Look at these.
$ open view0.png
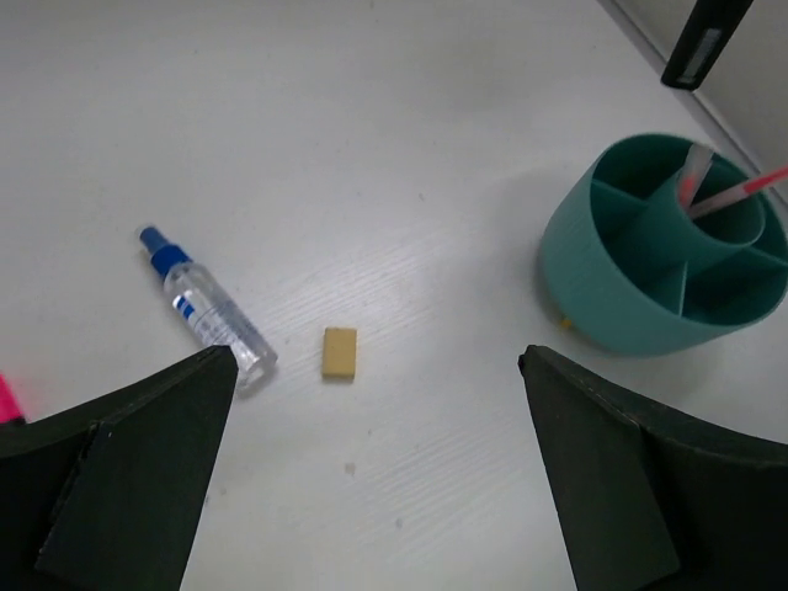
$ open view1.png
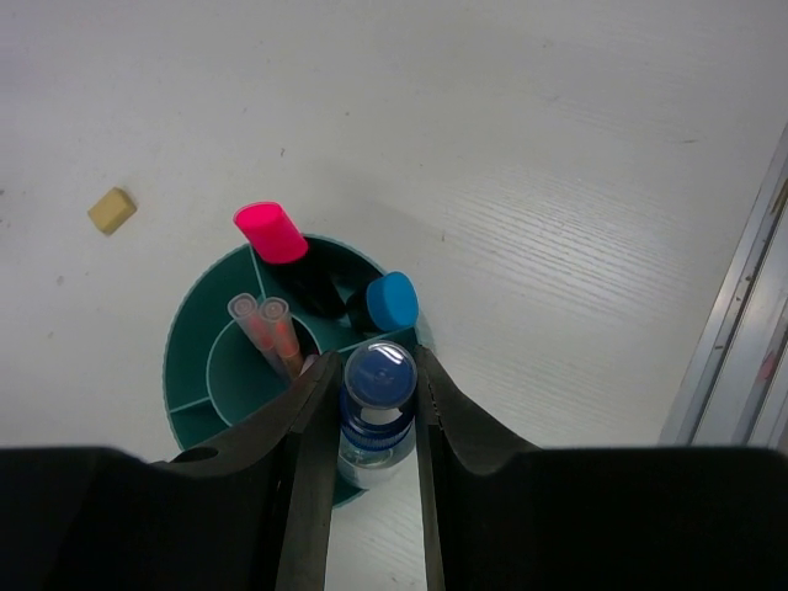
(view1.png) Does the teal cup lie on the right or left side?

left

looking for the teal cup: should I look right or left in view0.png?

right

